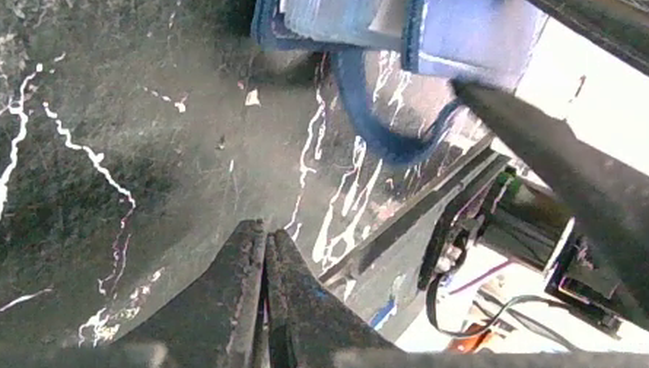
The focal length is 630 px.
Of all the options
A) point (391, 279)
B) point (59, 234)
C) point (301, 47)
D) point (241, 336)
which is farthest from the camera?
point (391, 279)

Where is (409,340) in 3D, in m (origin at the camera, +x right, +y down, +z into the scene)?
(0.064, 0.121, 0.499)

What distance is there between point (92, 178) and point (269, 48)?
5.1 cm

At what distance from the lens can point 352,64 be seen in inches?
7.15

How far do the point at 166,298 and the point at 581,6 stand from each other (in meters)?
0.121

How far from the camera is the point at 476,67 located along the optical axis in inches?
6.58

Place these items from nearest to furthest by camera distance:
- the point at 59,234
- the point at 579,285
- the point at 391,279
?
the point at 59,234, the point at 391,279, the point at 579,285

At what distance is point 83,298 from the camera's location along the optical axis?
126 millimetres

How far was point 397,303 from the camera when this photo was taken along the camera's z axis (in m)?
0.406

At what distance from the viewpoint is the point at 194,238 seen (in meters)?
0.153

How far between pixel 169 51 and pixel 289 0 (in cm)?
2.7

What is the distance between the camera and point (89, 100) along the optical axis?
0.335 feet

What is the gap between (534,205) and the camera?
18.76 inches

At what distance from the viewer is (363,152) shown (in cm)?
22.9

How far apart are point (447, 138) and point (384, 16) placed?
203 millimetres

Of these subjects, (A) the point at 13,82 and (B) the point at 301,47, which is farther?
(B) the point at 301,47

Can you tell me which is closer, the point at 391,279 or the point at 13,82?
the point at 13,82

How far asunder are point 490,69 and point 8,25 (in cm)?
13.0

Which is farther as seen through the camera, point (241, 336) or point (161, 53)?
point (161, 53)

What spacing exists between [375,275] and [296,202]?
15.3cm

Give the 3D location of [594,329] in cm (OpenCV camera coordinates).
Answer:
(17.6, 9.5, 43.1)

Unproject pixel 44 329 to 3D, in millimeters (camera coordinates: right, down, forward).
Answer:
(-55, 28, 120)

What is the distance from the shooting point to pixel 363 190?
24.9 centimetres
